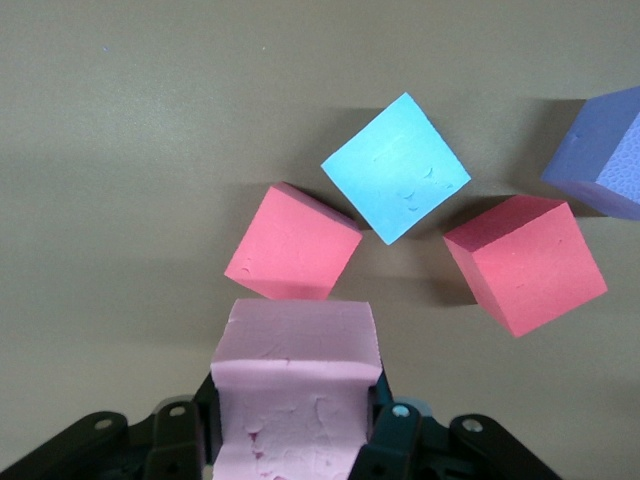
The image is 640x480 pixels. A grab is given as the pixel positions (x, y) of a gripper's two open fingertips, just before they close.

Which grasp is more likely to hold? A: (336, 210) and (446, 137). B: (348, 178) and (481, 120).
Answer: A

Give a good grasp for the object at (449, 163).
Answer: [[337, 213], [440, 127]]

